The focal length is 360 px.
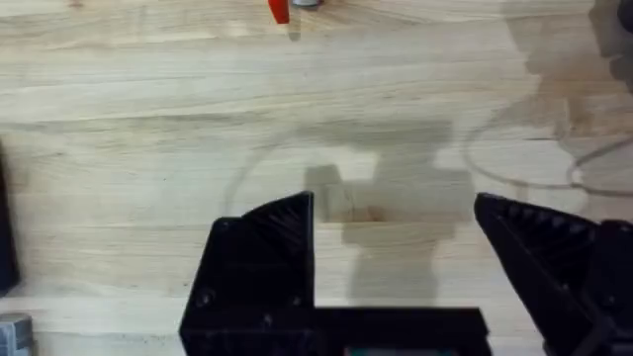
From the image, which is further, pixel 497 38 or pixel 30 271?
pixel 30 271

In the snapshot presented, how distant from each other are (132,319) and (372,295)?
1.007ft

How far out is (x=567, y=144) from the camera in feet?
1.34

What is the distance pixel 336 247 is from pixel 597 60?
0.36 m

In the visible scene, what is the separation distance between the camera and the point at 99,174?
46.3 cm

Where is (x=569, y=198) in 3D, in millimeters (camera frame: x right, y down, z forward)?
(291, 19, 410)

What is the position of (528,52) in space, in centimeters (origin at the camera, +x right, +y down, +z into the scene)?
(24.7, -14.8, 41.3)

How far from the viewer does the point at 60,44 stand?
1.533 ft

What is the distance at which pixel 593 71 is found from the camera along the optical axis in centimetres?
40.6

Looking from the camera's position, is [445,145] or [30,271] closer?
[445,145]

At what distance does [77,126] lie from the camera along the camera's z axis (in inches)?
18.31

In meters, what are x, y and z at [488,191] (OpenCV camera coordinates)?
(0.202, 0.011, 0.417)

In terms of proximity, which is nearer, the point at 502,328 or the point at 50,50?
the point at 502,328

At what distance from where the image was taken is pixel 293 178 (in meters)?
0.44

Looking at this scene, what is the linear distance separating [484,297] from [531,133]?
0.643ft

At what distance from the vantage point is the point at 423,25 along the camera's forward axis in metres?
0.42

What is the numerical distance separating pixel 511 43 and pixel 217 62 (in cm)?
35.0

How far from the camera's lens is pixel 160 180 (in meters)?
0.46

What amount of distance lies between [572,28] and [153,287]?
23.08 inches

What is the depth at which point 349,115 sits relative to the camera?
432mm

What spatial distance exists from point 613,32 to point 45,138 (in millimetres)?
698
